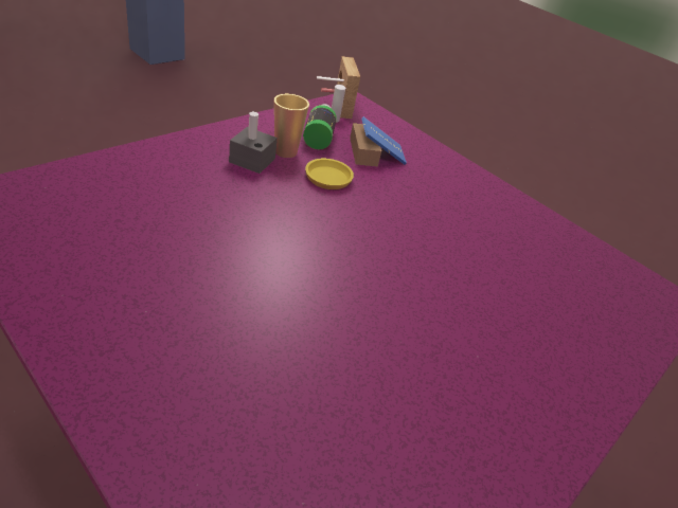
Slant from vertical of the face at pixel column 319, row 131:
0°
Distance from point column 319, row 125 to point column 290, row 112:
3.8 inches
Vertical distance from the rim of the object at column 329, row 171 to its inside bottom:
0.5 inches
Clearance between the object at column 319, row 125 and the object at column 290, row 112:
0.7 inches
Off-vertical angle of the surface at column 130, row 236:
90°
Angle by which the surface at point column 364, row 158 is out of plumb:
0°
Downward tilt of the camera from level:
40°
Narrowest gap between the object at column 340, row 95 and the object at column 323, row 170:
7.3 inches
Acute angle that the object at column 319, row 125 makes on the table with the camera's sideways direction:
84°
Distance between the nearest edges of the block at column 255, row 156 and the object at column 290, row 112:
0.4 inches
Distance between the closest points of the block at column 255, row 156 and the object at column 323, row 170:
2.6 inches
